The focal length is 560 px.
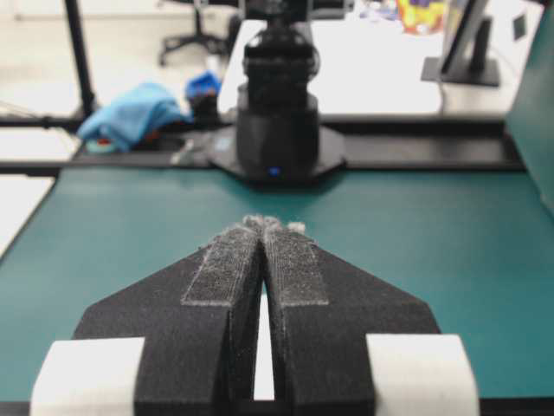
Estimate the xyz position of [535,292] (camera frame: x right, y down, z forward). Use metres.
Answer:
(0.278, 0.081, 0.598)

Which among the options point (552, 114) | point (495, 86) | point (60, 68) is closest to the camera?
point (552, 114)

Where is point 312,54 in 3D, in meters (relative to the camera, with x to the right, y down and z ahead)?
(0.050, -0.209, 0.727)

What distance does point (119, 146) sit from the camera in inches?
34.28

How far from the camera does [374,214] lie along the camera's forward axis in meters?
0.728

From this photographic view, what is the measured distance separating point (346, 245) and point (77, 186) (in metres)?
0.377

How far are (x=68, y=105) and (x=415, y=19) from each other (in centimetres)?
207.2

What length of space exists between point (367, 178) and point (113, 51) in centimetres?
343.9

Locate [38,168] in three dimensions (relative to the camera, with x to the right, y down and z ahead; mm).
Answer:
(-345, -70, 824)

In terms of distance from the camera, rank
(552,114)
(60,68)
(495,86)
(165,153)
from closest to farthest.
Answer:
(552,114) < (165,153) < (495,86) < (60,68)

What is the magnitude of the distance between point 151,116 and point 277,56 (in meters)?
0.265

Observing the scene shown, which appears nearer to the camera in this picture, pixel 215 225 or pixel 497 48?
pixel 215 225

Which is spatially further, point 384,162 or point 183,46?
point 183,46

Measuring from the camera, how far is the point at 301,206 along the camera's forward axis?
2.430 feet

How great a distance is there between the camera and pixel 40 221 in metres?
0.692

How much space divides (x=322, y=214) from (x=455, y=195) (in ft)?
0.647

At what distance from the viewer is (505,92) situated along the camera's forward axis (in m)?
1.157

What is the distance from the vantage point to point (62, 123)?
987 mm

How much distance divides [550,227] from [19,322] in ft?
2.048

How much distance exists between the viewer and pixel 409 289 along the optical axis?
1.961 ft

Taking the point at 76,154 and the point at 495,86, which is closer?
the point at 76,154

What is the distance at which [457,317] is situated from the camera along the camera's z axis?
561mm

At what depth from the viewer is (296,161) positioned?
2.644ft
